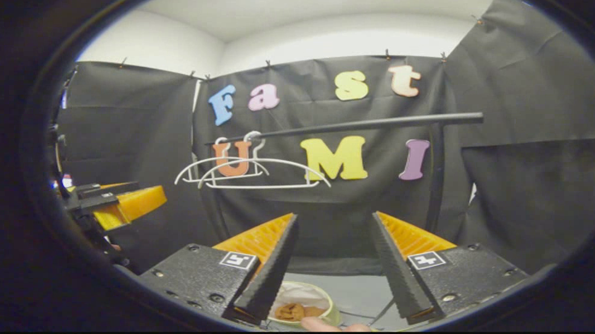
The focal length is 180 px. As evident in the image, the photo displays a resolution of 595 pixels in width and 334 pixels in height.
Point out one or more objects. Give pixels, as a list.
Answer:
- hamper [327, 299]

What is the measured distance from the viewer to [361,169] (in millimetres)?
941

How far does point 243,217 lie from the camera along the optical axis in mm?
1270

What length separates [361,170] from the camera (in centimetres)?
94.4

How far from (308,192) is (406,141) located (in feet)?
2.13

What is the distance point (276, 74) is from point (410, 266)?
1137 millimetres

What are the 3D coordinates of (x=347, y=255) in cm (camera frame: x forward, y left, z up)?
(109.9, -31.8, -70.8)

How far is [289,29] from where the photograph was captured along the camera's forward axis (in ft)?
3.23

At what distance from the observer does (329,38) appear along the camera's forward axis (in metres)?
0.91

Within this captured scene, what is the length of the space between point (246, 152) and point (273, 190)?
31.5 cm

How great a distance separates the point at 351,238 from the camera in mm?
1057

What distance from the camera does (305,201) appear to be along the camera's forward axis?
3.571 feet

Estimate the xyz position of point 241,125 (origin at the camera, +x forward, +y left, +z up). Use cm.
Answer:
(106.0, 35.8, 28.5)

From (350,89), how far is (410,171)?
2.003 feet

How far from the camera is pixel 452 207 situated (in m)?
0.79
